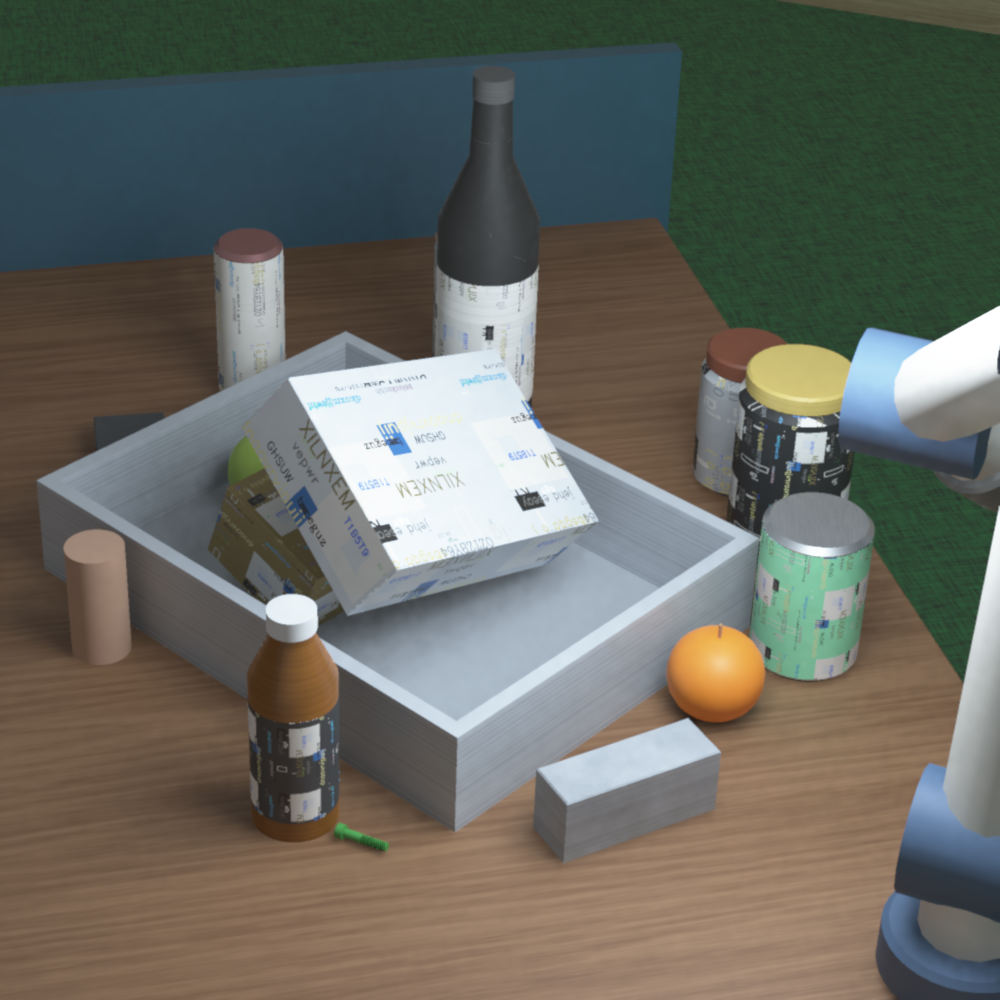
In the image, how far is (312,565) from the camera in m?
1.566

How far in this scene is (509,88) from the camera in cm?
167.4

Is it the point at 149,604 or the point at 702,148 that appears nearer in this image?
the point at 149,604

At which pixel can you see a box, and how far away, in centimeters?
(417, 476), 152.6 centimeters

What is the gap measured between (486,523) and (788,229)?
213.9cm

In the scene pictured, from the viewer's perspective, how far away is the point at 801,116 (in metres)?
3.944

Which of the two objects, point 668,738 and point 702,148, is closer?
point 668,738

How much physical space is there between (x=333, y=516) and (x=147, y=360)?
48.3 cm

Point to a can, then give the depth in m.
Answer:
[811,585], 1.543 m

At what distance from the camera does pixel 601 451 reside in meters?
1.827

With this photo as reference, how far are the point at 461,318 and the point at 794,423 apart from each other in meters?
0.275

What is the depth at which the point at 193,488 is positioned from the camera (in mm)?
1741

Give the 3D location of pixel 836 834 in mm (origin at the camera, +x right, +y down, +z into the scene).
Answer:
(209, 208, 1463)

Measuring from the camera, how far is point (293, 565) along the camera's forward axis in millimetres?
1571

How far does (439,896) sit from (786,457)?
428 millimetres

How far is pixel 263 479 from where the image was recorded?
5.261ft

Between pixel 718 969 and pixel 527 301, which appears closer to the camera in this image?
pixel 718 969

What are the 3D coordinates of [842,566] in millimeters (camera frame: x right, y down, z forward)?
(224, 43, 1537)

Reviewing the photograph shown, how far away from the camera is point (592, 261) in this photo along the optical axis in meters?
2.092
